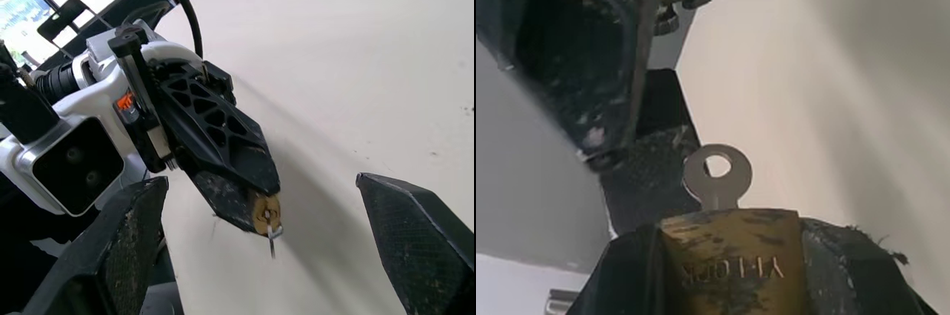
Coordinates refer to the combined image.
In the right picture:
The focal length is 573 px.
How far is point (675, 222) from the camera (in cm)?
9.3
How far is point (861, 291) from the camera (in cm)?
6.9
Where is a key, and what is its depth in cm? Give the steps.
Location: (717, 180)
Edges: (684, 177), (752, 177)
Size in pixels = 752 - 684 = 68 px
True size ≈ 1.3 cm
Depth = focal length · true size / size in pixels = 573 · 1.3 / 68 = 11.0 cm
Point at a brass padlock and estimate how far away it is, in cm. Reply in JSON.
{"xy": [730, 280], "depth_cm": 8.8}
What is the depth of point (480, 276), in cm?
84.4
